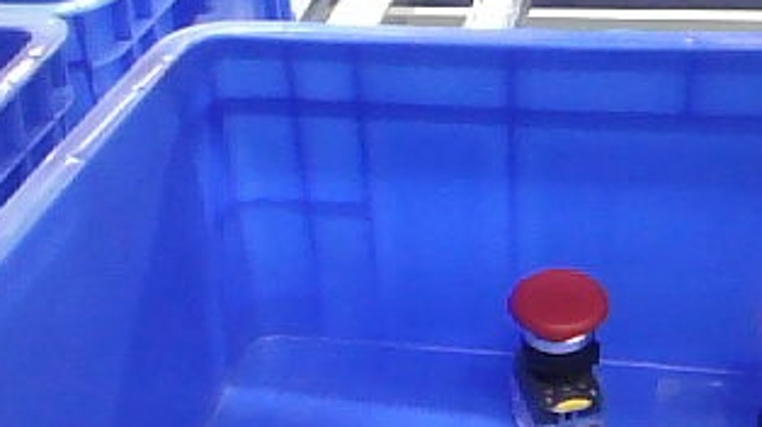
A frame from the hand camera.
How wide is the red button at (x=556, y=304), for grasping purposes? 3.8 centimetres
